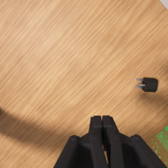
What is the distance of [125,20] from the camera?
0.40 m

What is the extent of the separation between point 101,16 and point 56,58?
0.543ft

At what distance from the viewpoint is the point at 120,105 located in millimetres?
458

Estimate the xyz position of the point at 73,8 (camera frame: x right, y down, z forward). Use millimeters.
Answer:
(-28, -194, 399)

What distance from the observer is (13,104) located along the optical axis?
466 mm

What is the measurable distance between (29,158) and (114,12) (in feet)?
1.69

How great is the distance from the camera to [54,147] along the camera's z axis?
1.633 feet

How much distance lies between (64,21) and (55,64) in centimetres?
11.8

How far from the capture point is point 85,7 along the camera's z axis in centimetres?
39.7

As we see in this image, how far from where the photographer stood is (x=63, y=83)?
0.45 meters

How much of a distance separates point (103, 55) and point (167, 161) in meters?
0.71

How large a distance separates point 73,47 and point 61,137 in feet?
0.92

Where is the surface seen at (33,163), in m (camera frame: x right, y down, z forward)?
(-0.168, 0.264, 0.514)

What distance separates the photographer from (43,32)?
41.5cm

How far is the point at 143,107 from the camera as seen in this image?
458 mm

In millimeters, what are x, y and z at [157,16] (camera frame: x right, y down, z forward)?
(194, -178, 397)

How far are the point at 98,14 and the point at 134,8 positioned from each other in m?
0.09

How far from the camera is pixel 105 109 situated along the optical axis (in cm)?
46.3
